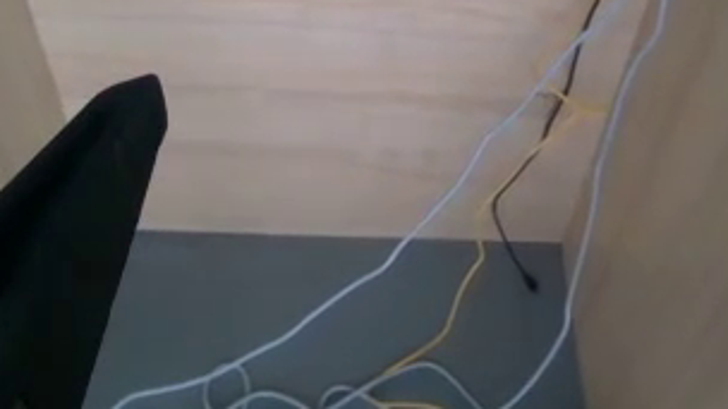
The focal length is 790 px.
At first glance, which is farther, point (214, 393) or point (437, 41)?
point (214, 393)

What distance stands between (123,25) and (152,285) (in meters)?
0.392

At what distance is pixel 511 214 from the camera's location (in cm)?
108.6

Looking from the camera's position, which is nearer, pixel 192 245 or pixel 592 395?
pixel 592 395

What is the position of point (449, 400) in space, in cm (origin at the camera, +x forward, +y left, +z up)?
(101.6, -11.1, -24.6)

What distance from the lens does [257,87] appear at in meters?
0.928

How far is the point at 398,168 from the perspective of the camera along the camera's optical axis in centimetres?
103.0

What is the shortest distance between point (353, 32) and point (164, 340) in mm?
484

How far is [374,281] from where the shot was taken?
1104 mm

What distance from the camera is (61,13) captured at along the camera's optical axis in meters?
0.848

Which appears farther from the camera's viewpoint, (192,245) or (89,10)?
(192,245)

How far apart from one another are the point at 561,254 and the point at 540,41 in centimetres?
36.7

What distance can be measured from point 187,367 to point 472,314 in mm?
374

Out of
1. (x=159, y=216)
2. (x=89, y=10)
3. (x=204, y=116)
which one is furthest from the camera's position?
(x=159, y=216)

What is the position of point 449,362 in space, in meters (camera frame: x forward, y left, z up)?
(1.041, -0.114, -0.204)

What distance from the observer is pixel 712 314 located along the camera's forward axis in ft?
2.204

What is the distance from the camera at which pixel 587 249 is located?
1.004 meters

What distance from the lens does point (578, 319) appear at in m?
1.052

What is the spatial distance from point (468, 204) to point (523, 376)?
233 mm

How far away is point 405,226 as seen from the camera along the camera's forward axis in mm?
1121

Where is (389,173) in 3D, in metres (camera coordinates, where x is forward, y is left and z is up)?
(1.039, -0.037, 0.039)

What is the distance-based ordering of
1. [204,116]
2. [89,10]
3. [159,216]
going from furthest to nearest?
1. [159,216]
2. [204,116]
3. [89,10]

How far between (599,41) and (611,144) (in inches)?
5.25
